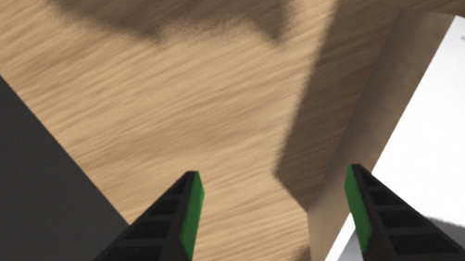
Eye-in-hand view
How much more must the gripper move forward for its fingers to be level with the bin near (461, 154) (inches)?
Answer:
2.0
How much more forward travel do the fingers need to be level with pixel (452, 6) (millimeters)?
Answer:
82
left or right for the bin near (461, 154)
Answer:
right
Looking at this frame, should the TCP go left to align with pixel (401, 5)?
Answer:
no
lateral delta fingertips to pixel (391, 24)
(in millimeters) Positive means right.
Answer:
73
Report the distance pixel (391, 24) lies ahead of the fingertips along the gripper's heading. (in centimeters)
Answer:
8.1
